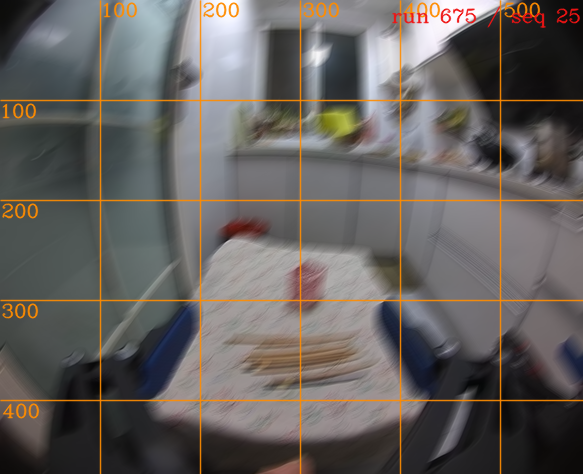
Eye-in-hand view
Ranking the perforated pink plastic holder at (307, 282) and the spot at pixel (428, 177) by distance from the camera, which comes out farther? the spot at pixel (428, 177)
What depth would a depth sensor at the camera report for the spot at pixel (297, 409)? 0.327 meters
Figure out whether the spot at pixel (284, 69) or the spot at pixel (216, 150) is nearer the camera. the spot at pixel (216, 150)
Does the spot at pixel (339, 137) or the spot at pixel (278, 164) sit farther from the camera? the spot at pixel (339, 137)
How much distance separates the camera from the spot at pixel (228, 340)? 0.493 meters
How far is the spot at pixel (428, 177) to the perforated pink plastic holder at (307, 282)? 1.062 meters
